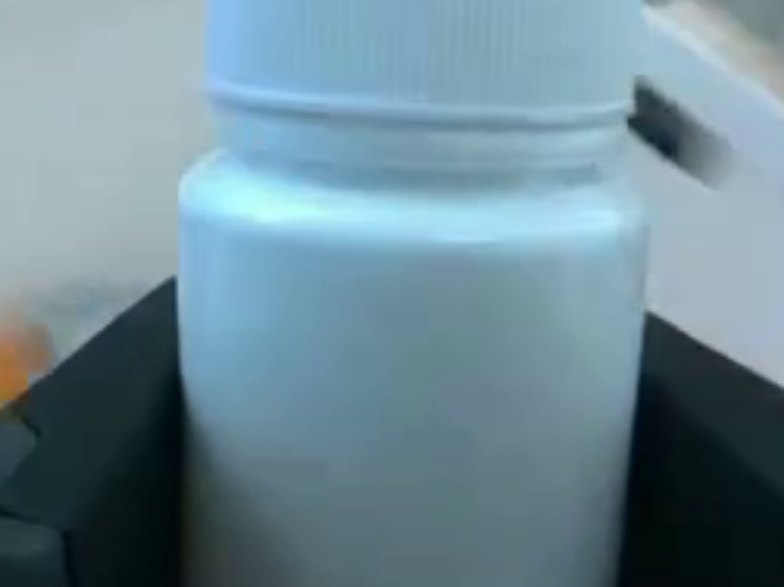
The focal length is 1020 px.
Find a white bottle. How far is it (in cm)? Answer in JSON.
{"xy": [413, 226], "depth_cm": 6.6}
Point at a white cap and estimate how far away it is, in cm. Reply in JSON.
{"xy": [385, 17], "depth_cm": 6.4}
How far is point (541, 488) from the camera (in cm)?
7.1
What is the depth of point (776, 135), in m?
0.369
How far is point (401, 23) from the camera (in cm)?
6.4
